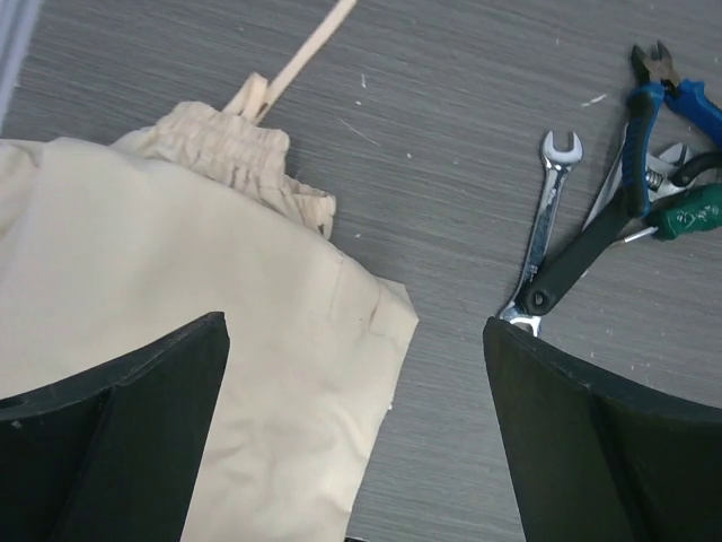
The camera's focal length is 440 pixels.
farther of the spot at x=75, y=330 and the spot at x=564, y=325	The spot at x=564, y=325
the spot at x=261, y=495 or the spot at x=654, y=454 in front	The spot at x=654, y=454
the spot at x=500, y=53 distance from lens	347 millimetres
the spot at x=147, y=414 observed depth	92 millimetres
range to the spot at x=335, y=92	335 millimetres
